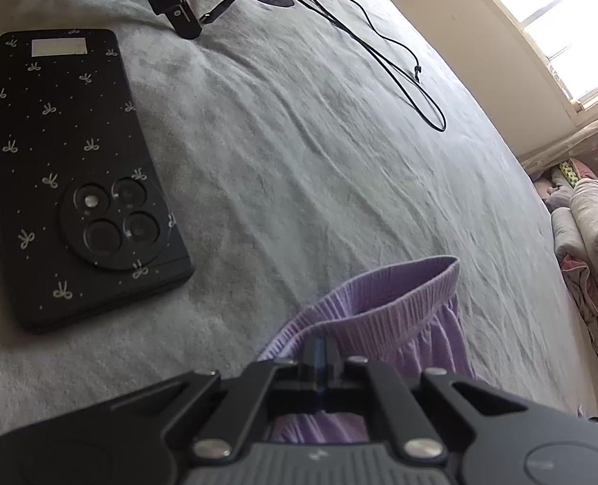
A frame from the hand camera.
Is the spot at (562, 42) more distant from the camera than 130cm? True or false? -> true
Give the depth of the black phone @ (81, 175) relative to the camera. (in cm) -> 12.4
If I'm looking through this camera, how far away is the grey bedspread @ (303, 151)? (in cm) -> 24.5
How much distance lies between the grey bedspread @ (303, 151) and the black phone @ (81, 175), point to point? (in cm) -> 15.5
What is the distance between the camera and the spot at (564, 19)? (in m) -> 1.546
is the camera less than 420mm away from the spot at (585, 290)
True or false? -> false
